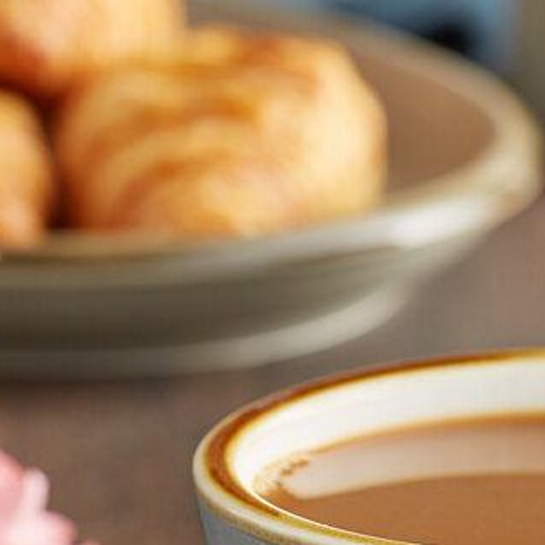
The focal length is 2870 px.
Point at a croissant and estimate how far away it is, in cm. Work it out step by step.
Position in the image: (222, 137)
Opposite edges: (58, 154), (383, 120)
Size in pixels = √((383 − 58)² + (154 − 120)²) = 327 px
Actual size ≈ 7.3 cm
Distance = focal length × actual size ÷ size in pixels = 2870 × 7.3 ÷ 327 = 64.1 cm
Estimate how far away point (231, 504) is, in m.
0.381
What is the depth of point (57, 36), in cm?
66.2
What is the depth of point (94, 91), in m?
0.654
